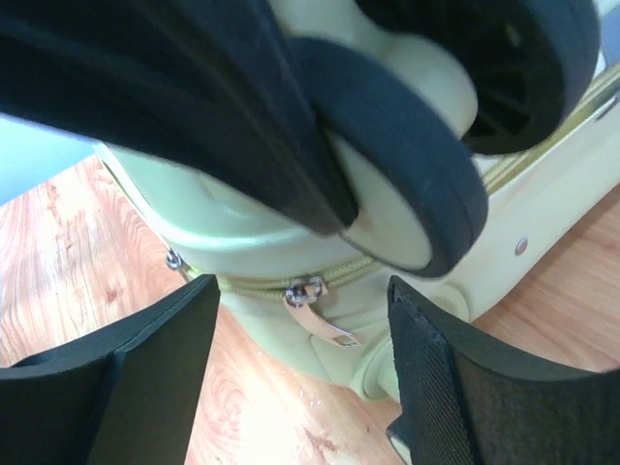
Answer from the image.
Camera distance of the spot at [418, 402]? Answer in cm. Approximately 9.9 centimeters.
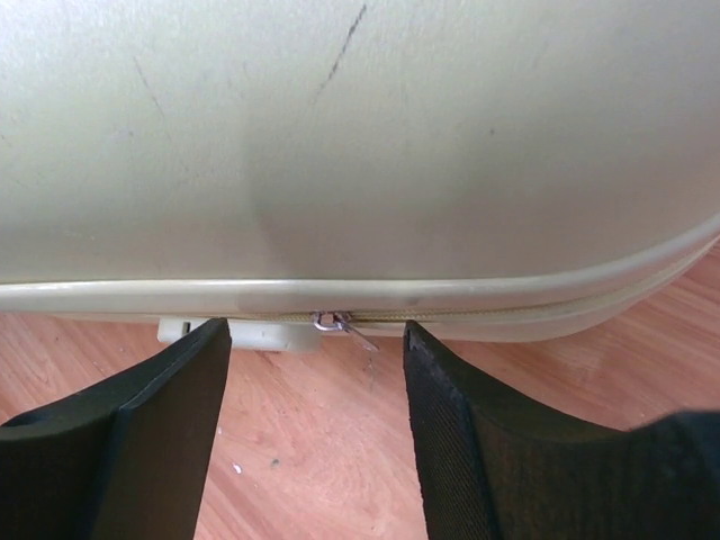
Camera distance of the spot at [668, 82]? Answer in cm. Approximately 8.4 centimeters.
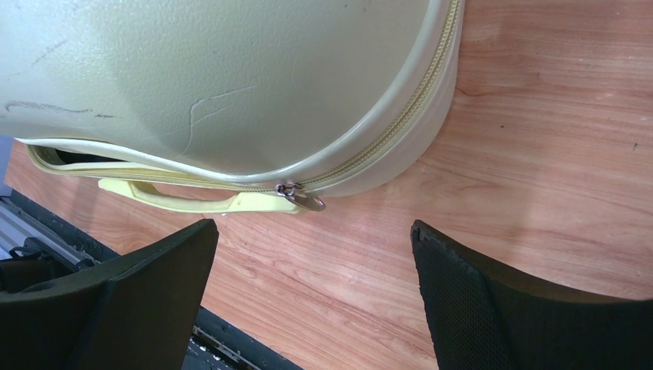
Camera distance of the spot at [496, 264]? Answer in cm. Approximately 9.2 centimeters.
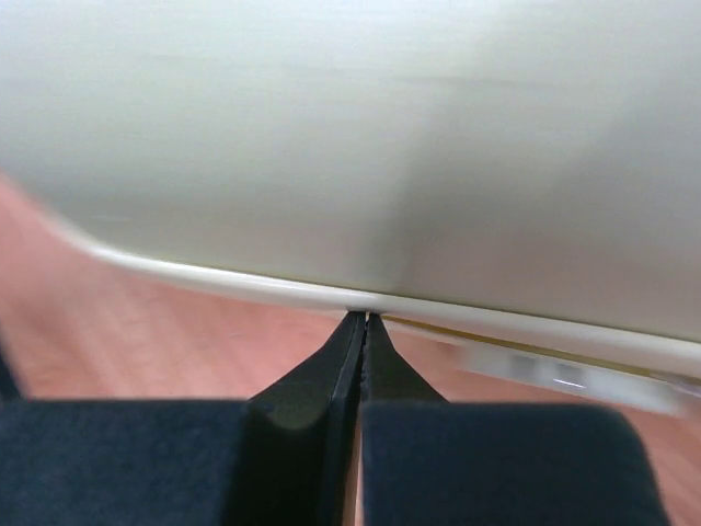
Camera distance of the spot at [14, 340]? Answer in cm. Approximately 36.6 centimeters.
